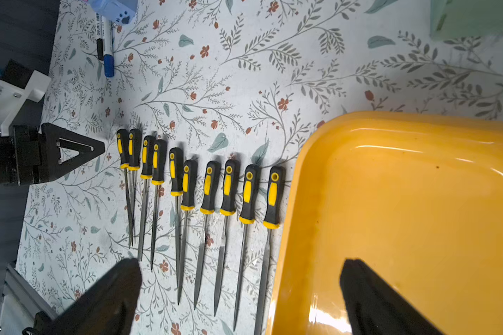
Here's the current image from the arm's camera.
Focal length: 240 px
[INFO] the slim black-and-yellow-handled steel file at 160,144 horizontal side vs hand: Left
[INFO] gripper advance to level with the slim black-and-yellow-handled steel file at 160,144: 9.6 inches
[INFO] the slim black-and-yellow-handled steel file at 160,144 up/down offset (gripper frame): 3.0 inches down
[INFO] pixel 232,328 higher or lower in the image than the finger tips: Lower
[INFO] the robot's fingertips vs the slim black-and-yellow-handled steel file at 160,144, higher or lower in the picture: Lower
